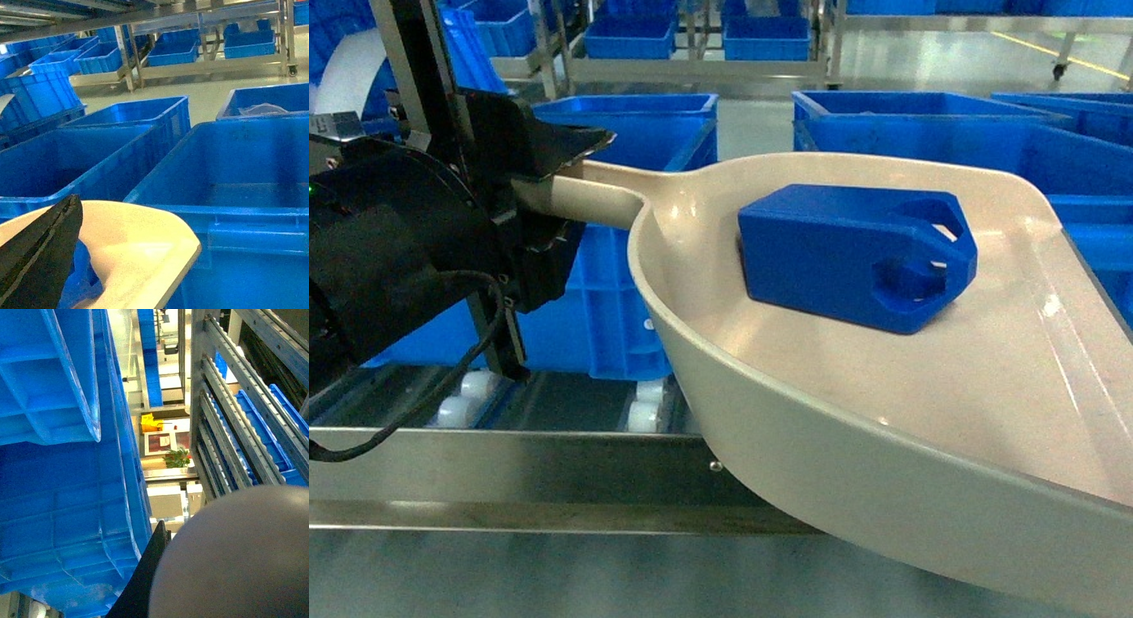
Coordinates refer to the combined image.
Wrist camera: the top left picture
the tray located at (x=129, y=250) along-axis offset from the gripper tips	136 millimeters
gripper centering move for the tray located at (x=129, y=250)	left: 63 millimeters, down: 182 millimeters
